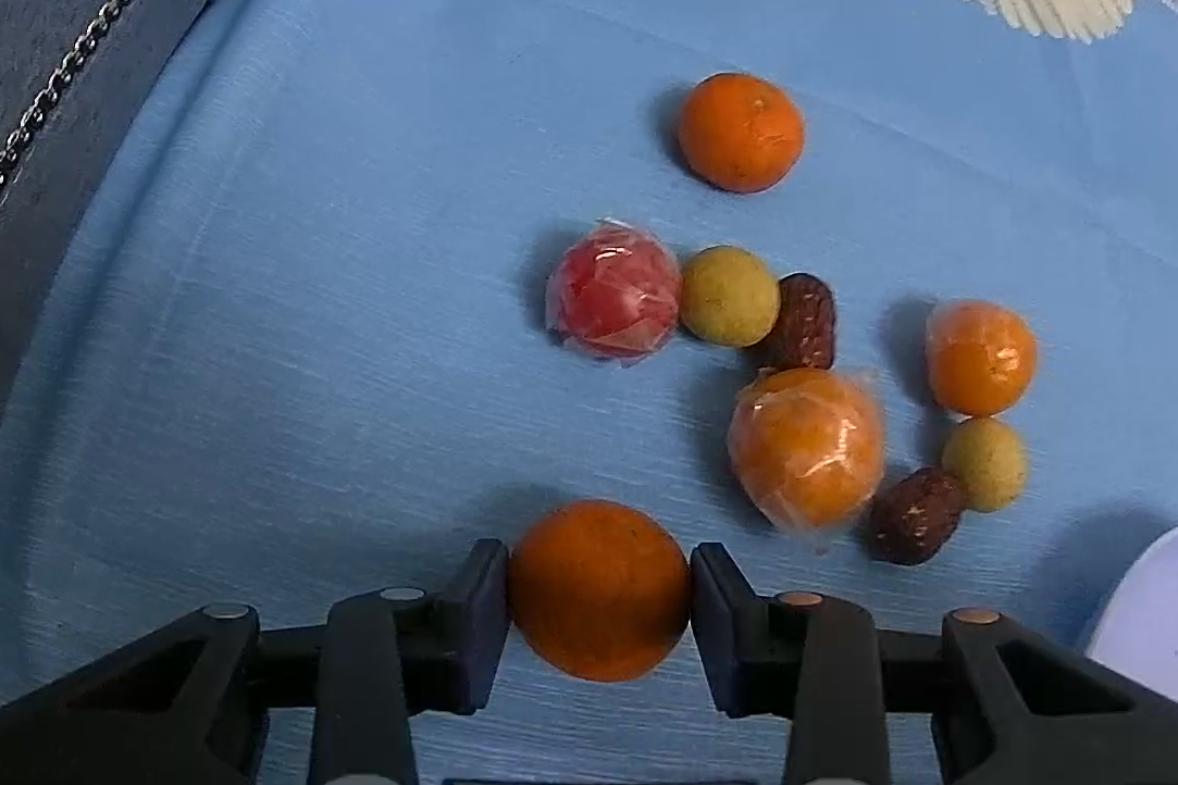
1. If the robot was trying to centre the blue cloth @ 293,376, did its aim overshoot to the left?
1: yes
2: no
2
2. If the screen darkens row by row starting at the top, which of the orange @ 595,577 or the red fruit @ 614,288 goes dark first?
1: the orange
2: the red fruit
2
